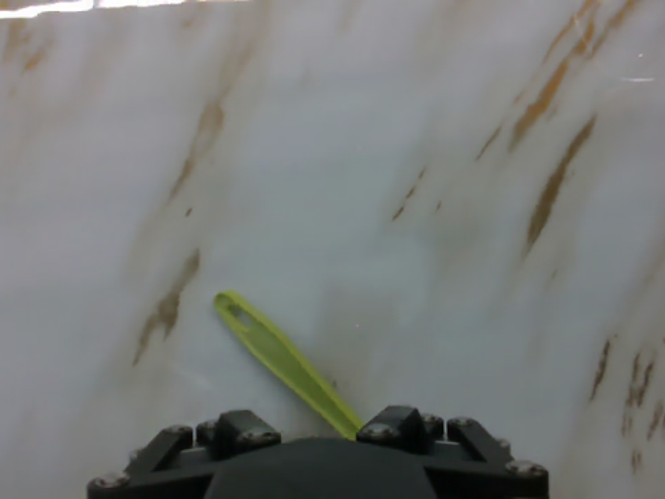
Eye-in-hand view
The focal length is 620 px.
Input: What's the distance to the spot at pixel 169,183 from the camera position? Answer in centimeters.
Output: 28.4
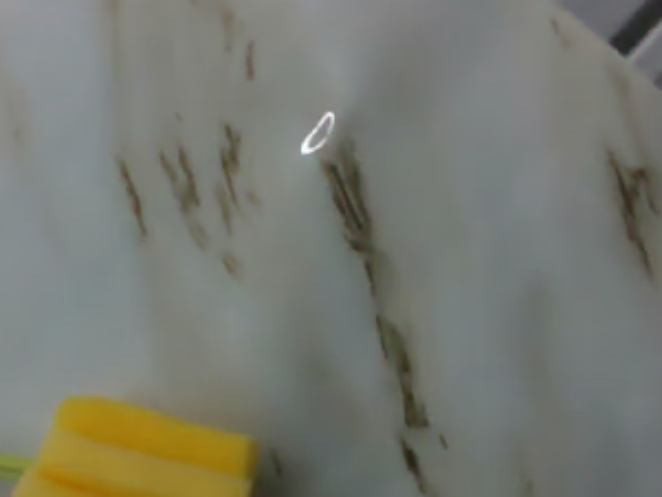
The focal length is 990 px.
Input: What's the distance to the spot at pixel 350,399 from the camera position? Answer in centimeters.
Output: 25.6
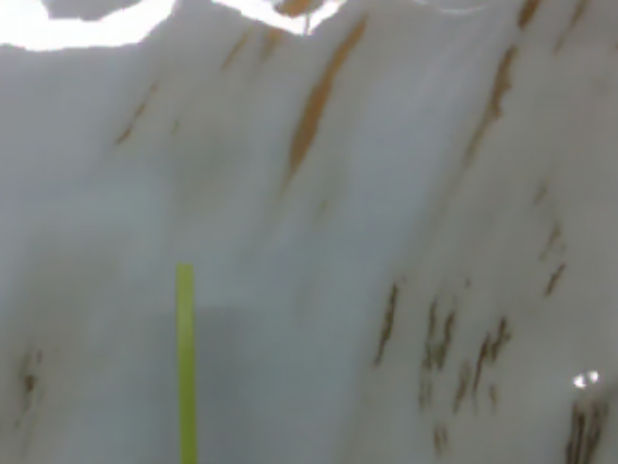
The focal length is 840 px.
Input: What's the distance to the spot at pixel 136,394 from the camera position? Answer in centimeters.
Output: 26.9
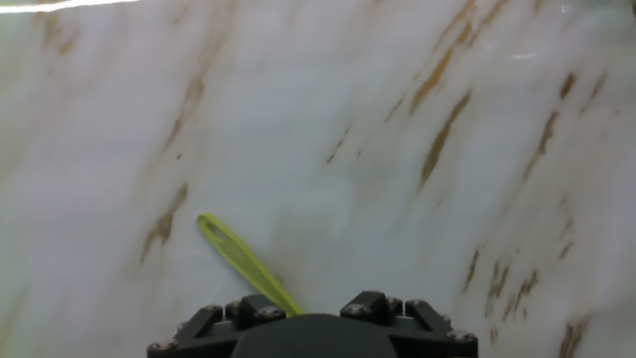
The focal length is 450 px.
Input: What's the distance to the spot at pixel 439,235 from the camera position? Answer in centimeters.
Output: 28.8
